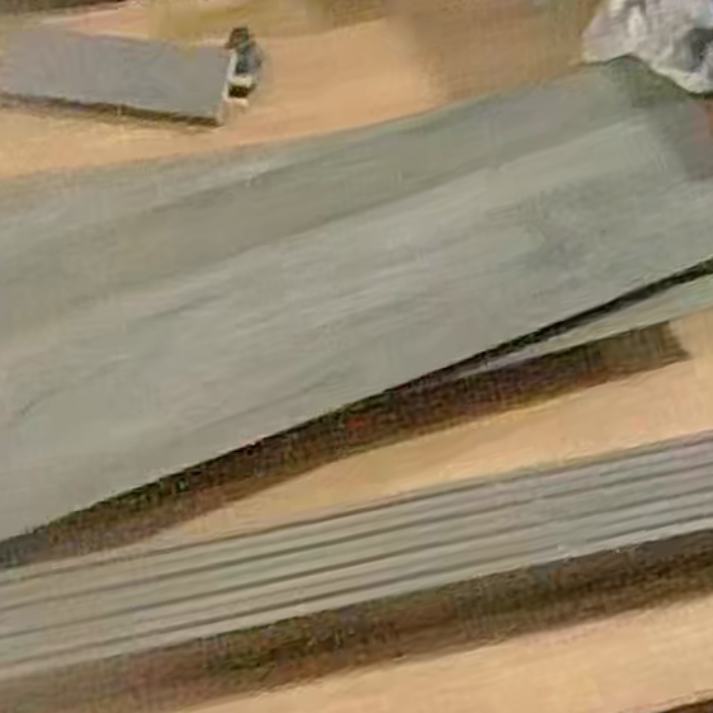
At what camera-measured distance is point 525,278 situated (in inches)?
26.64

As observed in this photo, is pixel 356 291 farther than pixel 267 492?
Yes

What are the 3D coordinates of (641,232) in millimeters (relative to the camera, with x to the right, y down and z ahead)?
(188, -82, 690)

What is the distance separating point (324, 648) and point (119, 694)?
0.387 feet

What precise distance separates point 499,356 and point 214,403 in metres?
0.174

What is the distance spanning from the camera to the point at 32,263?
71.3 centimetres

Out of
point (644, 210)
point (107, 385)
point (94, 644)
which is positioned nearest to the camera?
point (94, 644)

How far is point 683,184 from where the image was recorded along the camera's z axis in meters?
0.718

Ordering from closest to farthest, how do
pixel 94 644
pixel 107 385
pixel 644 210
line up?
1. pixel 94 644
2. pixel 107 385
3. pixel 644 210

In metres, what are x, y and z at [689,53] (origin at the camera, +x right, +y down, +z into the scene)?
(0.291, -0.264, 0.903)

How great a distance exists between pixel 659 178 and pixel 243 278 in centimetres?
29.7

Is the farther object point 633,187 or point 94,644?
point 633,187

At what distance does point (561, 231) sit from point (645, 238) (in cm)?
5.5

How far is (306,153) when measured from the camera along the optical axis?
79.0 centimetres

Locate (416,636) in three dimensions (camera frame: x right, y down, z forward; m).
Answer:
(0.035, 0.164, 0.626)

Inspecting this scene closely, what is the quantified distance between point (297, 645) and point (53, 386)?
21.2 cm

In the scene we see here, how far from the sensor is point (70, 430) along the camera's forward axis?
615 millimetres

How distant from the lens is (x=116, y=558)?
586 mm

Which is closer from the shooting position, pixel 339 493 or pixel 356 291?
pixel 339 493

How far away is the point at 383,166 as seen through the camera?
0.769 m

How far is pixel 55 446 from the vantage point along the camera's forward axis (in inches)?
23.87

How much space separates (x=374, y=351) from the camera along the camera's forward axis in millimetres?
649

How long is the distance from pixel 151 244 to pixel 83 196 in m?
0.070
